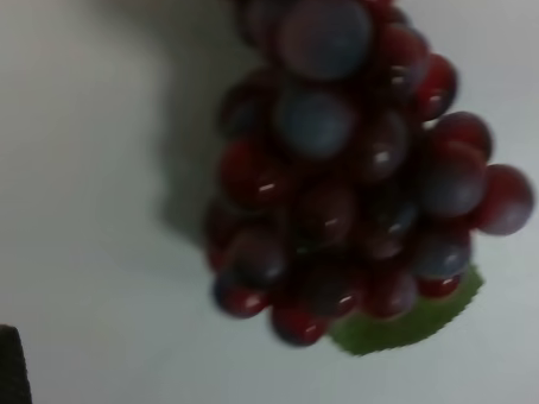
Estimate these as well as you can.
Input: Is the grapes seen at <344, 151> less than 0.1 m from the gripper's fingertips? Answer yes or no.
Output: yes
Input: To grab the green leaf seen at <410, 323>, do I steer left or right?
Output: right
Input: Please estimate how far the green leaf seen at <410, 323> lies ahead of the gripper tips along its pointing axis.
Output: 0.104 m
